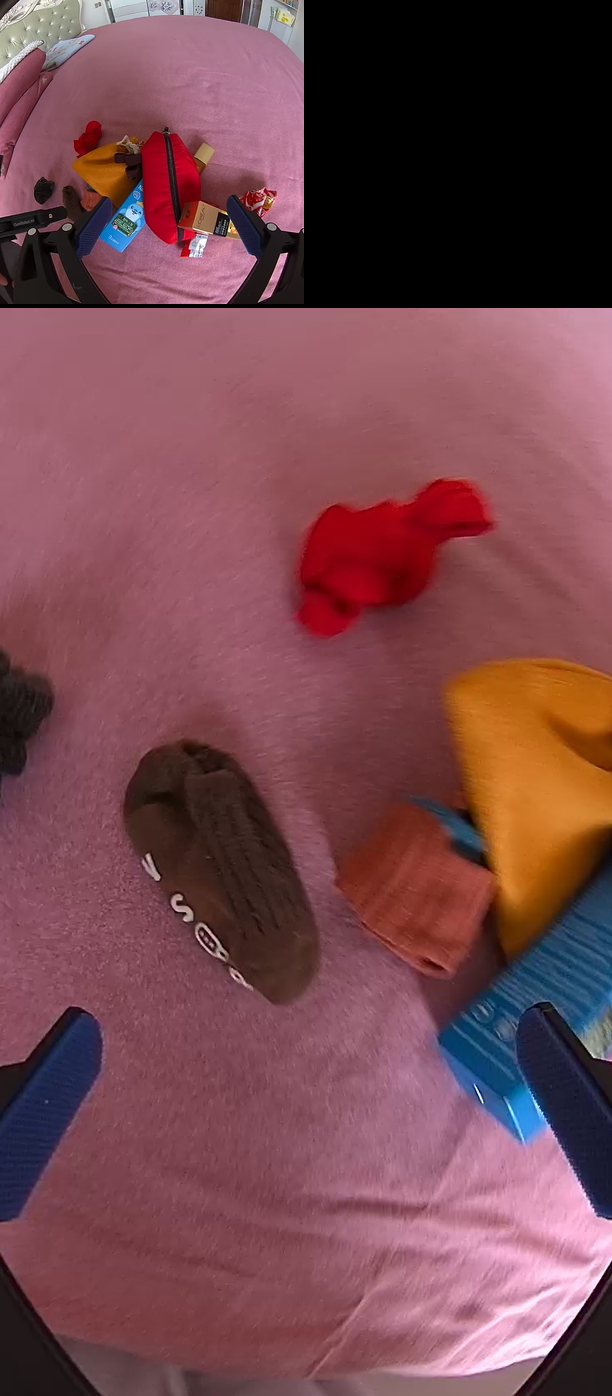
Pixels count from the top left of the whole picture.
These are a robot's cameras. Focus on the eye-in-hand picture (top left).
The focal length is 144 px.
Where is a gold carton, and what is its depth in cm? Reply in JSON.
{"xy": [206, 220], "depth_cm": 15.7}
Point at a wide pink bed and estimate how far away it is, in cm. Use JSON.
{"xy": [216, 82], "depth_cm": 36.3}
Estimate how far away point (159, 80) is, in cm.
38.3
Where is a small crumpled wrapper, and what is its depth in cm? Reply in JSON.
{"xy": [196, 245], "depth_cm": 18.6}
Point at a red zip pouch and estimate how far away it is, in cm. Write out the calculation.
Position in the image: (169, 182)
Endpoints: (143, 188), (201, 186)
Span in the image = sqrt((201 - 143)**2 + (188 - 186)**2) = 58 px
True span ~ 8.5 cm
Distance from the camera = focal length * true span / span in the image = 144 * 8.5 / 58 = 21.1 cm
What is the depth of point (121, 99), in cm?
36.6
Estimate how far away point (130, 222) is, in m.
0.193
